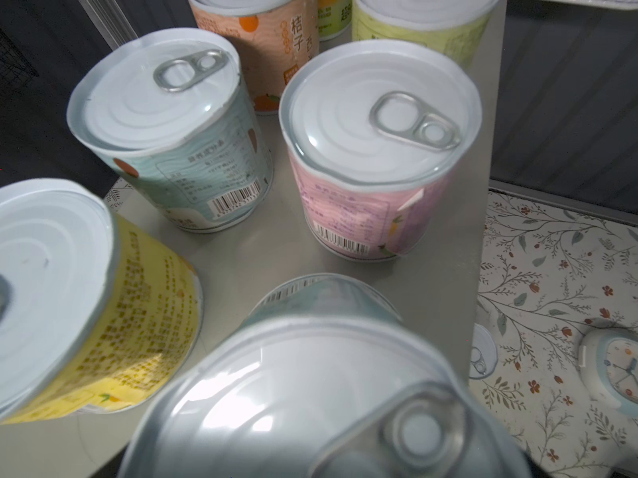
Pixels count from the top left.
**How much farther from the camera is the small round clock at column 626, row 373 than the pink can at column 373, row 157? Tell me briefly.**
Roughly 28.7 centimetres farther from the camera.

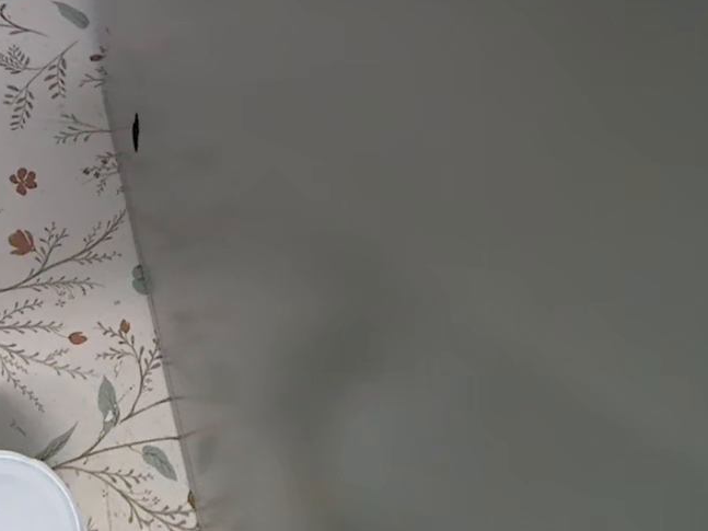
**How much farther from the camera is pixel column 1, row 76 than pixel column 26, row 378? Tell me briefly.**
Roughly 7.0 centimetres farther from the camera.

